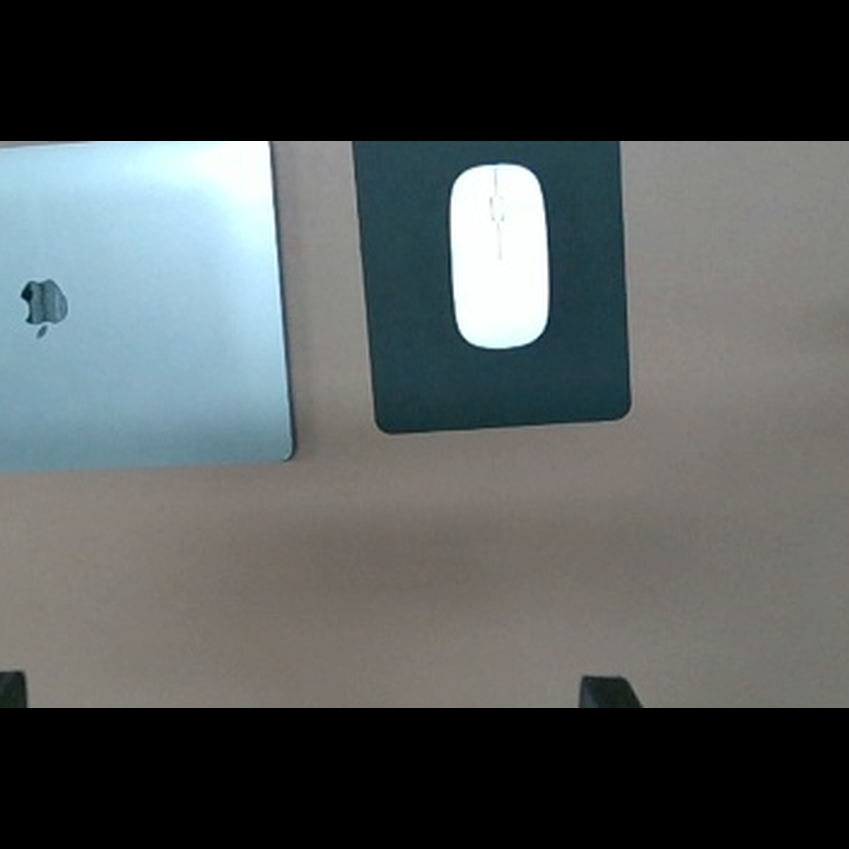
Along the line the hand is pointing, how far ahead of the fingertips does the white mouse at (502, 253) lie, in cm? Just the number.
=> 42.7
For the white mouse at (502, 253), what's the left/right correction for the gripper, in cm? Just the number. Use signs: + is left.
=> -9.5
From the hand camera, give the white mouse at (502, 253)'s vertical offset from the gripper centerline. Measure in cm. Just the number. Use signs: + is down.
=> -8.2
